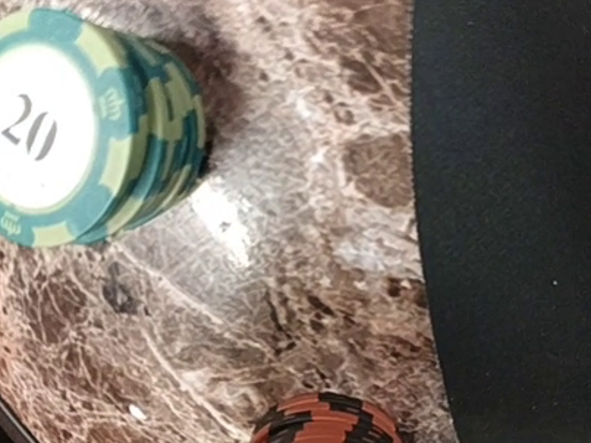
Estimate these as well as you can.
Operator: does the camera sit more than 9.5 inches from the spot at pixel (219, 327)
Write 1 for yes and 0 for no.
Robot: 0
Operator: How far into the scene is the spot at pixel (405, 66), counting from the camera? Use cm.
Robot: 9.2 centimetres
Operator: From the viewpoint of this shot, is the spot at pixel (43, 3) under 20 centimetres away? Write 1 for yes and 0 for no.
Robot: 1
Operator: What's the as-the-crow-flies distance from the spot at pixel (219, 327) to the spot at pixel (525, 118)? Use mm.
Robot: 79 millimetres
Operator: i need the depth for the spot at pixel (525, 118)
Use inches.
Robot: 3.5 inches
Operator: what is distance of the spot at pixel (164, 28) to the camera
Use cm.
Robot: 9.7 centimetres
